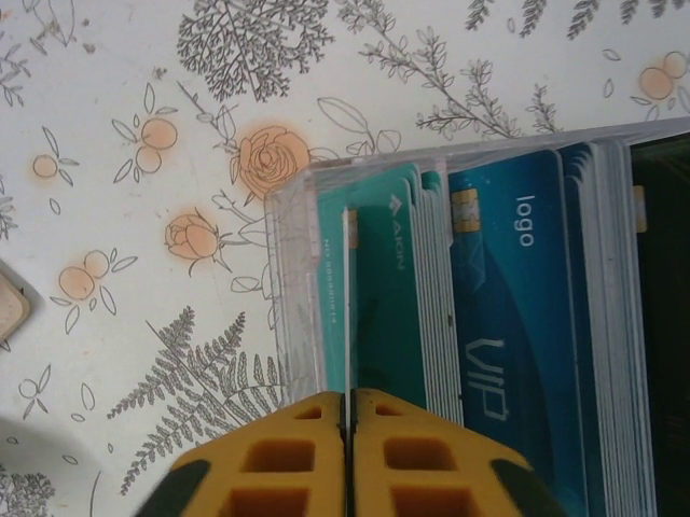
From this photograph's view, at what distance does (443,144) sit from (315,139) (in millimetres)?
47

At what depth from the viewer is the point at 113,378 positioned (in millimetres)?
152

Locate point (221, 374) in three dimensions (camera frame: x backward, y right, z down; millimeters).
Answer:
(-153, -45, 42)

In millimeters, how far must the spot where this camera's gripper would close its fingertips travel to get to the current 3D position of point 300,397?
64

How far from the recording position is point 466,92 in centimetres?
15.5

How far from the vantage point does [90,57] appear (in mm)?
151

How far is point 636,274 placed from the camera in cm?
8.8

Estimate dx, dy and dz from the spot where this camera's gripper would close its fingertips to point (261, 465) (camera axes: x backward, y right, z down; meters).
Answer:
(0.022, -0.015, 0.001)

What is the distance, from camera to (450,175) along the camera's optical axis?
4.38 inches

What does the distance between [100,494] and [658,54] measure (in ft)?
0.855

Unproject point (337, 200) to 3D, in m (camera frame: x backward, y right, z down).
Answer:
(-0.119, -0.002, -0.016)

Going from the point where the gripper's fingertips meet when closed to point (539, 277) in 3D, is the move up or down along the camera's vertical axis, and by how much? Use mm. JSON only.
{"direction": "up", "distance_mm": 30}

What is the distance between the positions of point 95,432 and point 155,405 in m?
0.024

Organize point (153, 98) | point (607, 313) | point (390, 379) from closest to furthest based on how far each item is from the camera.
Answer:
point (607, 313) → point (390, 379) → point (153, 98)

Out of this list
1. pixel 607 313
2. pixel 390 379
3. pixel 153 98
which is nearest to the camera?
pixel 607 313

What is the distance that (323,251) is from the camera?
0.378ft

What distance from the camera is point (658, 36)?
156mm

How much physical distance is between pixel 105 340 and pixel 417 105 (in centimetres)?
14.2

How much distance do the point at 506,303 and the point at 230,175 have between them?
0.338 feet

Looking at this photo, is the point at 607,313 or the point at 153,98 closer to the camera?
the point at 607,313

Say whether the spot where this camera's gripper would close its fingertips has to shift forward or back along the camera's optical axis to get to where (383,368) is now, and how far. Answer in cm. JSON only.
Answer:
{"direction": "forward", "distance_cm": 2.0}

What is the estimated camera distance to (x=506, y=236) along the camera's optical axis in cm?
10.1

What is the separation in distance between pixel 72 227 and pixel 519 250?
0.148 meters

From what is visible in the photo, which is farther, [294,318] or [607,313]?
[294,318]

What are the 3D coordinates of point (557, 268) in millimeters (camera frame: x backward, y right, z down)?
(-93, 46, 2)

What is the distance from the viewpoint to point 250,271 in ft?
0.503

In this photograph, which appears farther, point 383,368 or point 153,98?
point 153,98
